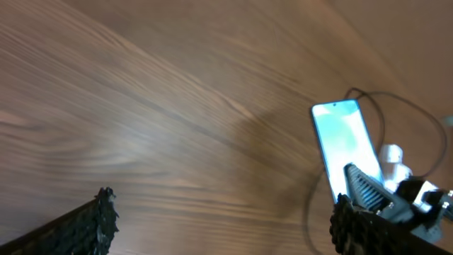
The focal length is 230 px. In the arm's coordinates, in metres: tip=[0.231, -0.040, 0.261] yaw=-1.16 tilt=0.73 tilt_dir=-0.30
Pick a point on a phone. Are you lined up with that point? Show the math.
Phone: at (347, 148)
Spot straight below the gripper: (129, 162)
Gap right in the picture ~ 0.248 m
Gap up in the picture ~ 0.024 m
Picture right, in the arm's axes = (cos(yaw), sin(yaw)) = (cos(-1.16), sin(-1.16)) = (0.399, -0.917)
Picture up, in the arm's axes = (-sin(yaw), cos(yaw)) = (0.917, 0.399)
Move = gap right * picture right + gap up * picture up = 0.248 * (0.399, -0.917) + 0.024 * (0.917, 0.399) = (0.121, -0.218) m
Goal = tip + move = (0.231, -0.040) + (0.121, -0.218) = (0.352, -0.258) m
Length of the move = sqrt(0.121**2 + (-0.218)**2) = 0.249 m
Lined up (within 0.02 m)? 0.249 >= 0.02, so no
